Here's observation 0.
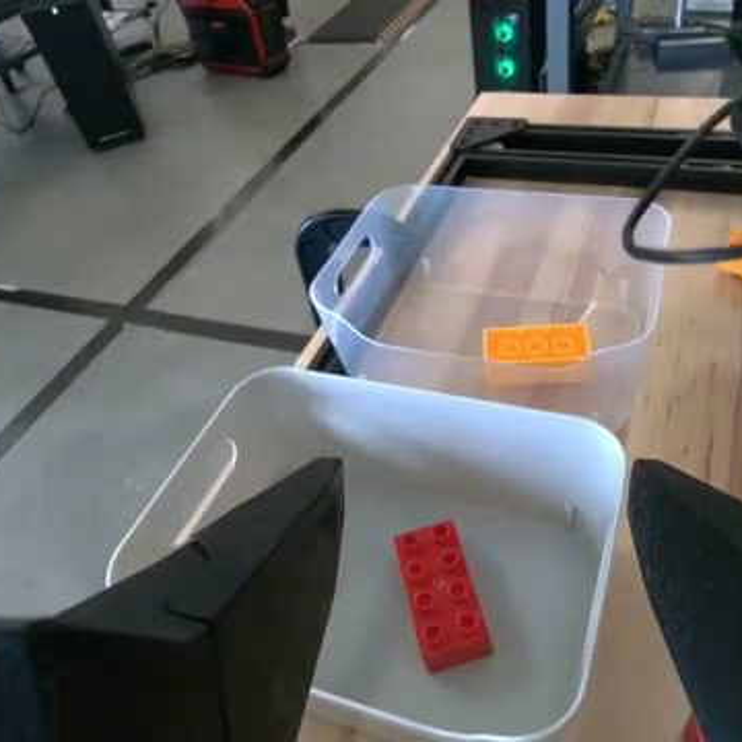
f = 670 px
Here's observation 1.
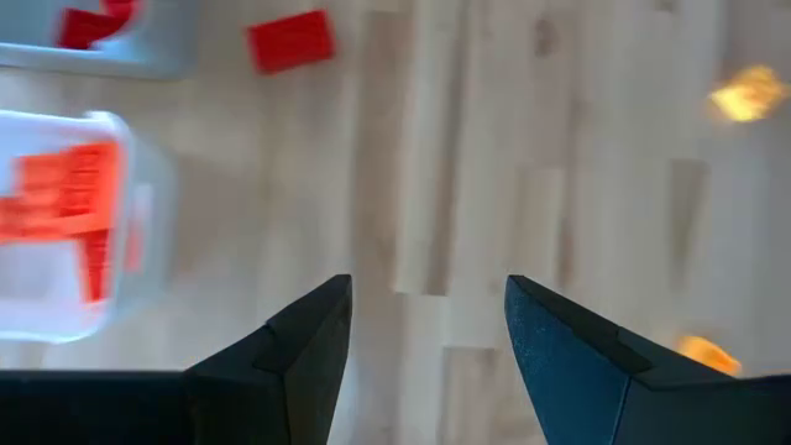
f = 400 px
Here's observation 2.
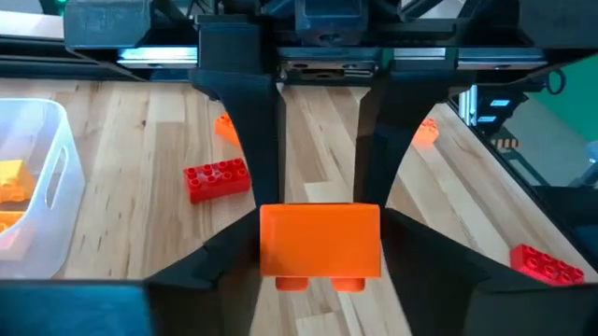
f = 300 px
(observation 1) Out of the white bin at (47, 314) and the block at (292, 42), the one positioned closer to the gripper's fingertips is the block.
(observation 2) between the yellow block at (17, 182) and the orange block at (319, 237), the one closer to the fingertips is the orange block.
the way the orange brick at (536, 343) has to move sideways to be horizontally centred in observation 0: left.
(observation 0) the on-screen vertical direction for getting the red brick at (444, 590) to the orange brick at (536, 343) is up
